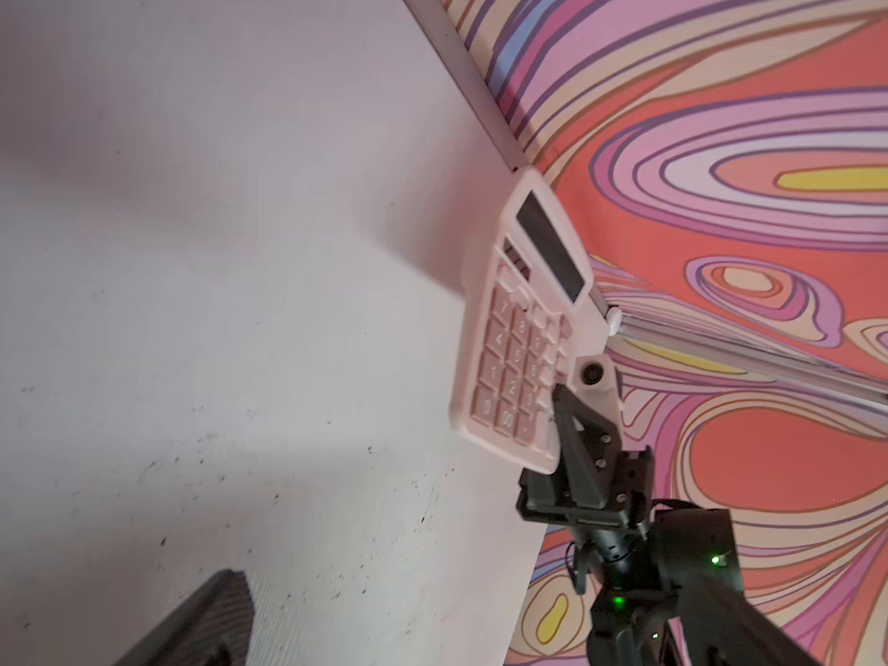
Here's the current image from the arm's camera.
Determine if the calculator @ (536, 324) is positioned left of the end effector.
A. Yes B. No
B
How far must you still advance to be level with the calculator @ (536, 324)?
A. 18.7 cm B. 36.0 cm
A
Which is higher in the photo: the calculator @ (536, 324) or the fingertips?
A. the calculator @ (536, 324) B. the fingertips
A
